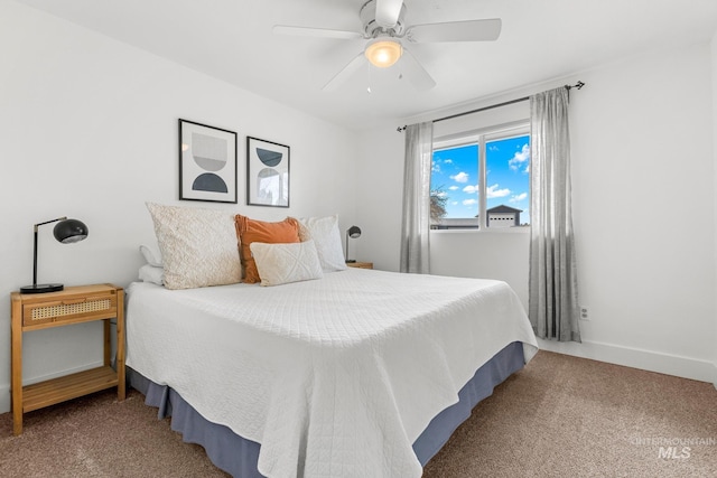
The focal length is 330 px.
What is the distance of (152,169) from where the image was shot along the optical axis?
2.48 meters

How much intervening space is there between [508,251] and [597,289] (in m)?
0.76

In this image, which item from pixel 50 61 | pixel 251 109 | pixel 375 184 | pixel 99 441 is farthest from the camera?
pixel 375 184

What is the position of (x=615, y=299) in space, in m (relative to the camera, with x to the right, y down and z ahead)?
(2.07, 0.49, 2.62)

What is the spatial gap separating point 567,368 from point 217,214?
2.87 metres

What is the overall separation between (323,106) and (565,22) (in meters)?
2.22

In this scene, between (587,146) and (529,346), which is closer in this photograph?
(529,346)

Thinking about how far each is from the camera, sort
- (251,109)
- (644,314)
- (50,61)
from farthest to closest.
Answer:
(251,109), (644,314), (50,61)

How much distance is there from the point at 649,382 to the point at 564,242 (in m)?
1.11

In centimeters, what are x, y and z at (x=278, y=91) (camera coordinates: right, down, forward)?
(-77, -142, 312)

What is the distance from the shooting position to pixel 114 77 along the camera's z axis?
228 centimetres

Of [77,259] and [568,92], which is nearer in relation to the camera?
[77,259]

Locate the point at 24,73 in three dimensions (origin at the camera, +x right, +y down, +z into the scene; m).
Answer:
(-1.99, -0.98, 1.93)

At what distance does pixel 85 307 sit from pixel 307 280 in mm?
1308

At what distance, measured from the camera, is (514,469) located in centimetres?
140

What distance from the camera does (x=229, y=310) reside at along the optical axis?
1477 millimetres

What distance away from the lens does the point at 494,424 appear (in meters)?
1.73

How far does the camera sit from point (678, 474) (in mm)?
1382

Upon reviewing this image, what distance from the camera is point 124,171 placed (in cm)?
234

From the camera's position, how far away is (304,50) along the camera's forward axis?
2410 mm

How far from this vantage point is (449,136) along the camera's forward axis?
11.6 ft

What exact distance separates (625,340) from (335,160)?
3.36 meters

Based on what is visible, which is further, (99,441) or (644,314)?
(644,314)
